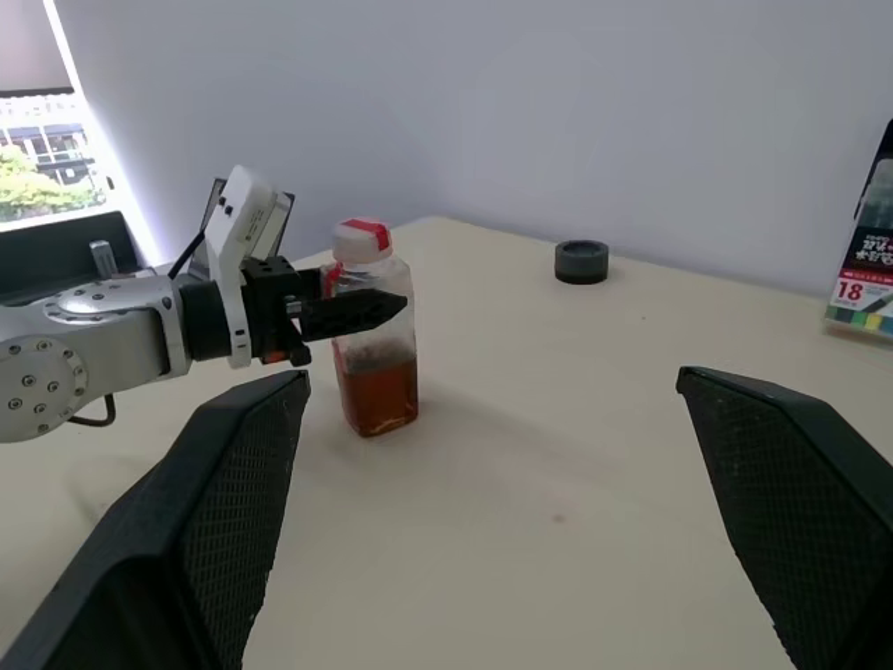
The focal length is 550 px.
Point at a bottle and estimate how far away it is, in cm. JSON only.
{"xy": [373, 359], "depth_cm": 37.0}
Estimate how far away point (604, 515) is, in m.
0.325
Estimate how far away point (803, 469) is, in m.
0.069
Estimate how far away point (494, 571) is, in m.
0.299
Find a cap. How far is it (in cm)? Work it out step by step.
Location: (360, 237)
Edge pixels: (334, 241), (391, 241)
Span in pixels = 391 − 334 = 57 px
True span ≈ 3.5 cm
Depth = focal length × true span / span in pixels = 550 × 3.5 / 57 = 33.8 cm
